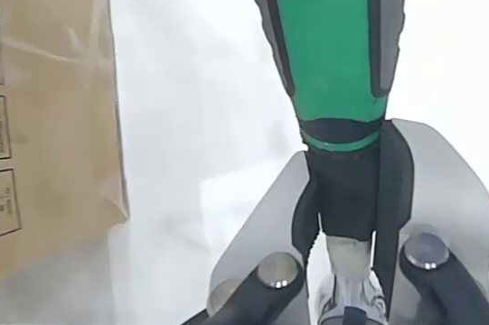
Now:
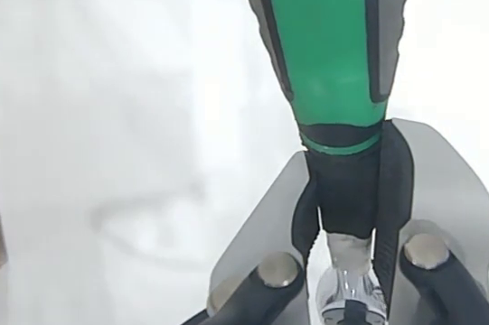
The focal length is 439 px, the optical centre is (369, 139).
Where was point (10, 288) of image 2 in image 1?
[132, 239]
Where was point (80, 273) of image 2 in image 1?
[186, 221]
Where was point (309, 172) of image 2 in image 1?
on the gripper
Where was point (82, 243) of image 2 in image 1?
[188, 195]
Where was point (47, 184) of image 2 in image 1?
[163, 152]
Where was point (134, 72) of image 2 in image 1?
[224, 64]
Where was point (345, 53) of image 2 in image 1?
moved
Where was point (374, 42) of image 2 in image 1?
on the gripper
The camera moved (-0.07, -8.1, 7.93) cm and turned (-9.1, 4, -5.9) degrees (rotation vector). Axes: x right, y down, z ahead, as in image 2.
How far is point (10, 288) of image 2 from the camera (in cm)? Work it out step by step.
In image 1: (132, 239)
Lens distortion: too large to triangulate
Depth by eye ≈ 24.6 cm
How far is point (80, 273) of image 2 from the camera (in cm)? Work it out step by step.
In image 1: (186, 221)
Lens distortion: small
With the camera's turn undone = (186, 221) rotated by (9.1, -4, 5.9) degrees = (148, 131)
Disparity in y = 131 − 273 = -142 px
Pixels from centre = 131 − 139 = -8 px
Depth = (focal length × move down − pixels from centre × move ahead) / disparity = (439 × (-8.1) − (-8) × 7.93) / (-142) = (-3555.9 − (-63.44)) / (-142) = -3492.46 / (-142) = 24.6 cm
